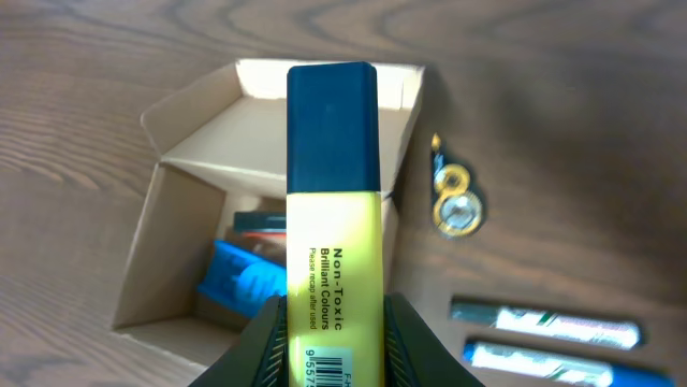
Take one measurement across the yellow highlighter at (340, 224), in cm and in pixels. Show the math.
True size ≈ 2.2 cm
Opposite edges: (287, 225), (380, 224)
Apparent size = √((380 - 287)² + (225 - 224)²) = 93 px
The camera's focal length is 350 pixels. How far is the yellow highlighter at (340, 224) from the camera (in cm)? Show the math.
Distance = focal length × true size / apparent size = 350 × 2.2 / 93 = 8.3 cm
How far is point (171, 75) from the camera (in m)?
0.437
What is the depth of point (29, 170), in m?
0.456
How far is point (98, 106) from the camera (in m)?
0.454
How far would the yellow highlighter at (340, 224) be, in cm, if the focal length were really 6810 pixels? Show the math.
Distance = focal length × true size / apparent size = 6810 × 2.2 / 93 = 161.1 cm
